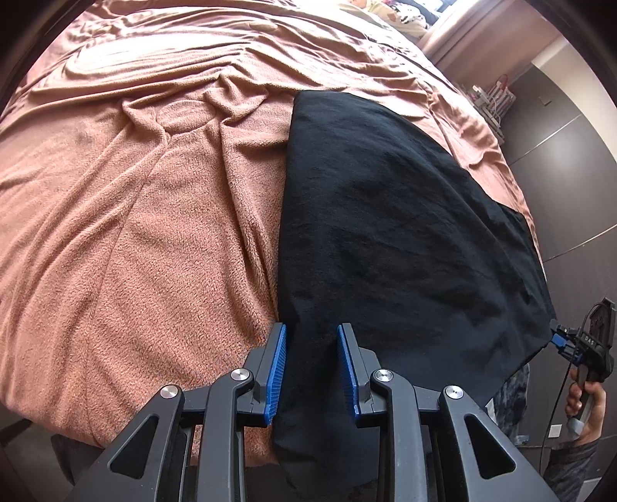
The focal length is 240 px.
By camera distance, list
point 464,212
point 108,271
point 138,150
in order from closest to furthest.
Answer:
1. point 108,271
2. point 138,150
3. point 464,212

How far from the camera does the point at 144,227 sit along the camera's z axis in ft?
0.375

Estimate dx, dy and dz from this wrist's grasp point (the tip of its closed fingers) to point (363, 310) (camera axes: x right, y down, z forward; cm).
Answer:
(3.1, -1.0, 0.2)

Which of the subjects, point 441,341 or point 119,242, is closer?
point 119,242

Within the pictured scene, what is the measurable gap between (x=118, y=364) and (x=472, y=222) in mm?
282

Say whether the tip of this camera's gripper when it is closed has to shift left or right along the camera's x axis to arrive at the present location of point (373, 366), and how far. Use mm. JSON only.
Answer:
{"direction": "right", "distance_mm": 25}

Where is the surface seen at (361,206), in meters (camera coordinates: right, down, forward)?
(0.034, -0.040, 0.147)

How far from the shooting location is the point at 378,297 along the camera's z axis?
5.44 inches

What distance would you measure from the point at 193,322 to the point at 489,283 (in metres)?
0.242

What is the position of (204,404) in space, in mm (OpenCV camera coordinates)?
(-34, 45, 63)

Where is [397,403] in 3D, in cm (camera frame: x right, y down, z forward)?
(2.7, 4.2, 6.1)

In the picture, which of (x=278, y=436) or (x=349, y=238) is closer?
(x=278, y=436)

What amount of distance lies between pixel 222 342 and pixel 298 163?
0.393ft

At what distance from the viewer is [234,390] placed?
0.068 meters

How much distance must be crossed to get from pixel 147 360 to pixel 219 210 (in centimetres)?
9.8

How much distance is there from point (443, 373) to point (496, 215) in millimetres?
176

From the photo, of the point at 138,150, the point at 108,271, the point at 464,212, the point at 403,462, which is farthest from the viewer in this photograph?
the point at 464,212

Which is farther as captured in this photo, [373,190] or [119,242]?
[373,190]

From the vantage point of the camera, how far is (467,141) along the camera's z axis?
40.5 cm

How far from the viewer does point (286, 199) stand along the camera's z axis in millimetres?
139

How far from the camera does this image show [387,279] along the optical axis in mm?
143

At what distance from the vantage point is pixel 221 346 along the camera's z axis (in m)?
0.112

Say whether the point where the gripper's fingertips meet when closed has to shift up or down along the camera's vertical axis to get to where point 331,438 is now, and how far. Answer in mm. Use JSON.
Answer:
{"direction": "down", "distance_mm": 58}

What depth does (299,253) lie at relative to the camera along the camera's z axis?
0.427 feet

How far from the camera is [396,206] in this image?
0.513ft

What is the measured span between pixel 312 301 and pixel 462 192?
0.186 metres

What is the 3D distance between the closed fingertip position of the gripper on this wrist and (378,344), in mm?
43
